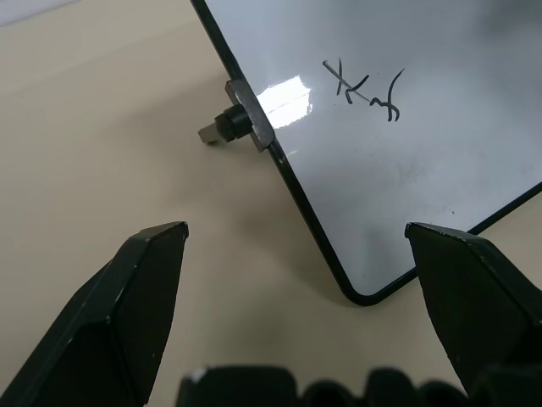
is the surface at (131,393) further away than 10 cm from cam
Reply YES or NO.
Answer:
NO.
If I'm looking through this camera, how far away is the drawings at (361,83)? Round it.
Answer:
16 cm.
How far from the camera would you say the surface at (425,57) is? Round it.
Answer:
17 cm.
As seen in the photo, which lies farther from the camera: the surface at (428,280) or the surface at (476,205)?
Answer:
The surface at (476,205).
